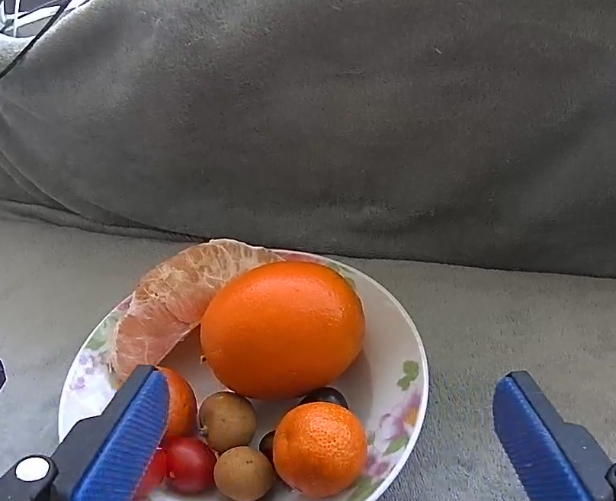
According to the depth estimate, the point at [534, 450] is 8.3 cm from the camera.
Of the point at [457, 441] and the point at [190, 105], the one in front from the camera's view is the point at [457, 441].
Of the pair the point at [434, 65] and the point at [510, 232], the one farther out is the point at [510, 232].
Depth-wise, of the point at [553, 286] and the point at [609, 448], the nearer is the point at [609, 448].
